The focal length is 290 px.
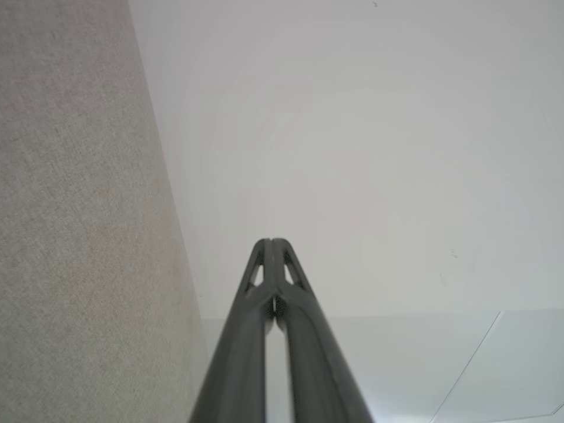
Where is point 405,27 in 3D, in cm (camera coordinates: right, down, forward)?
(18.4, -27.3, 41.3)

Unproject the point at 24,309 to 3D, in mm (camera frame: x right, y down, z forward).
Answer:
(-141, 54, 149)

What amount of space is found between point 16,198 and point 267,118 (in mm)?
421

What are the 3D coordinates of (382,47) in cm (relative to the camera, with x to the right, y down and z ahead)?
(15.5, -25.5, 43.3)

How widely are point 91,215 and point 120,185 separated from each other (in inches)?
1.64

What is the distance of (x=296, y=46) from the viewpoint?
450 millimetres

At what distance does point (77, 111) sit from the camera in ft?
0.62

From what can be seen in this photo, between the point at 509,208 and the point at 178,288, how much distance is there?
2.002 ft

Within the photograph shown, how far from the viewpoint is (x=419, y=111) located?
1.564ft

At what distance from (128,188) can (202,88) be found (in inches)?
12.54

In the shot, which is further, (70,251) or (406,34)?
(406,34)

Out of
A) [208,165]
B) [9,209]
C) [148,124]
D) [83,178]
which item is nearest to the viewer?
[9,209]

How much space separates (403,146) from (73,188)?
498 mm

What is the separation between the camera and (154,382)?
0.887 feet

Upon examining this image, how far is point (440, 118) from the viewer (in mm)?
477

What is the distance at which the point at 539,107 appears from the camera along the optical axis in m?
0.45

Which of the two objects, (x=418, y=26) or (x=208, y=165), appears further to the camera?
(x=208, y=165)

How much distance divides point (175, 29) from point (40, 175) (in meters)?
0.39

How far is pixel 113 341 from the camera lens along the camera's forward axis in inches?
8.51

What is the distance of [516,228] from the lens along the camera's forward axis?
1.899 ft

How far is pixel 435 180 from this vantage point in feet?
1.77

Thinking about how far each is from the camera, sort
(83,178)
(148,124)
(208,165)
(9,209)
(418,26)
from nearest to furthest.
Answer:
1. (9,209)
2. (83,178)
3. (148,124)
4. (418,26)
5. (208,165)

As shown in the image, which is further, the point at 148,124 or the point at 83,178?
the point at 148,124
